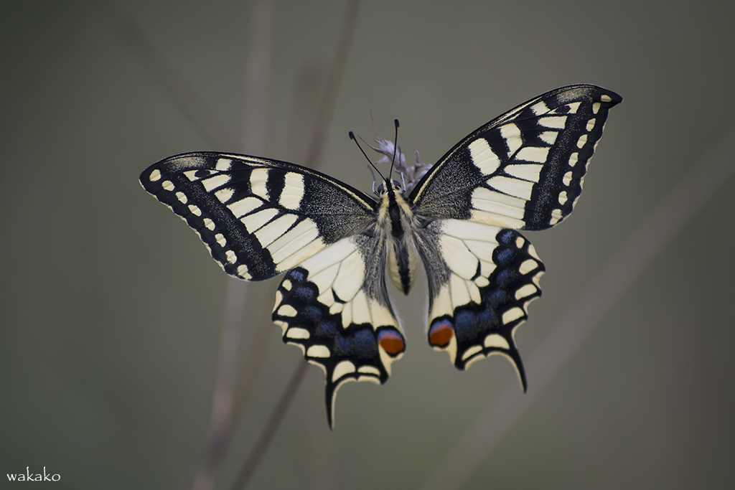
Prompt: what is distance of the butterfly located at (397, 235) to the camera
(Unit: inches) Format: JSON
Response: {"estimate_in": 3.4}

